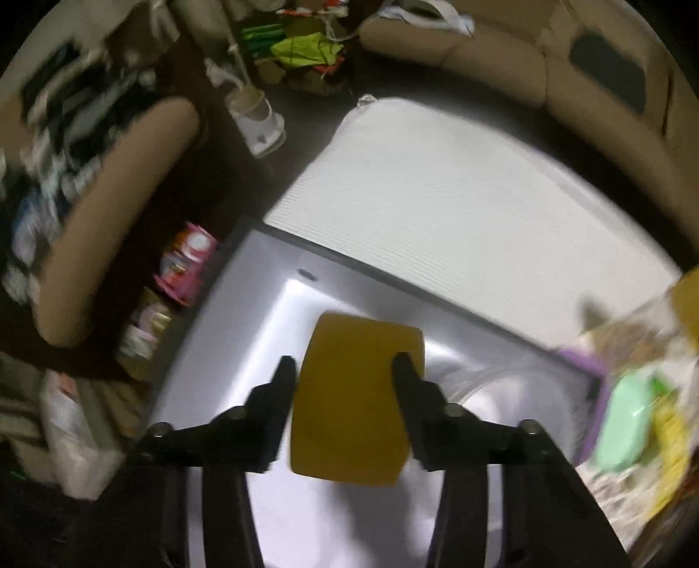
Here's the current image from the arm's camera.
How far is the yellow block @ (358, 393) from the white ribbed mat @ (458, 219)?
0.238 meters
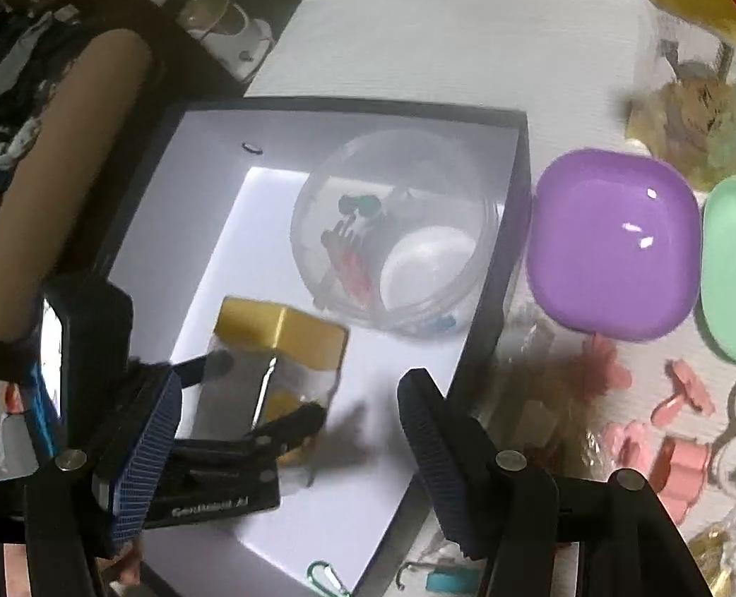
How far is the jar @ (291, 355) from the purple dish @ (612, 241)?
0.228 meters
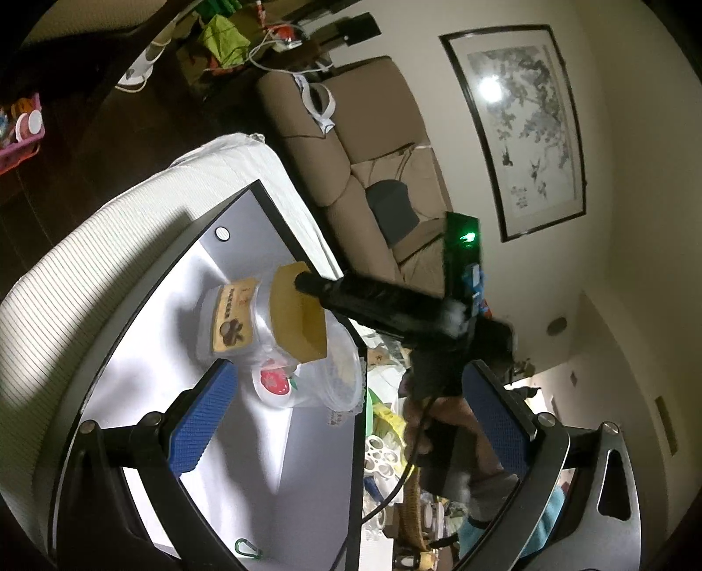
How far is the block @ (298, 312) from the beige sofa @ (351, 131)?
1.409 meters
